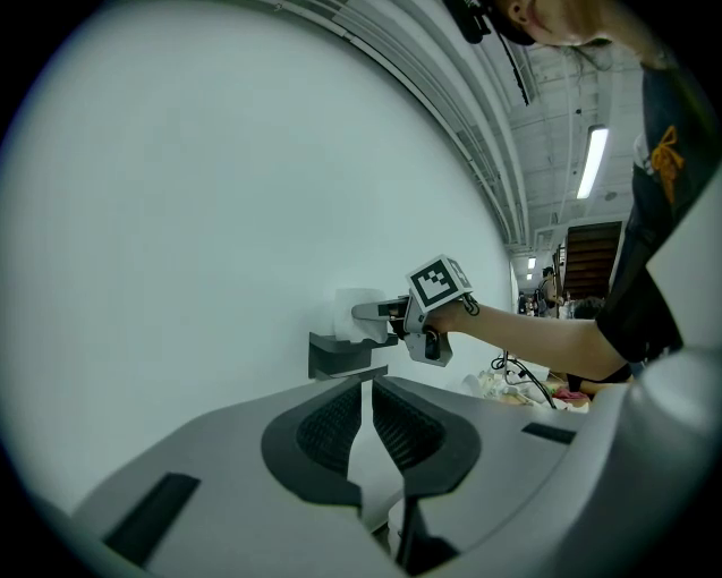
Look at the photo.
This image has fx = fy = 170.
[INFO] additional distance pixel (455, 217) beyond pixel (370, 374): 606 millimetres.
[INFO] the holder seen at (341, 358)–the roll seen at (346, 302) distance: 133 millimetres.
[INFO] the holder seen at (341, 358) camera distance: 355 millimetres.
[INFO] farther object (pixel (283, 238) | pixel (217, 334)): Pixel (283, 238).
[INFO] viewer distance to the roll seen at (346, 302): 318 millimetres.
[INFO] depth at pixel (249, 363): 254 millimetres.
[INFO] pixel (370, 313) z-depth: 288 millimetres.
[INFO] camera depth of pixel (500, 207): 1923 millimetres.
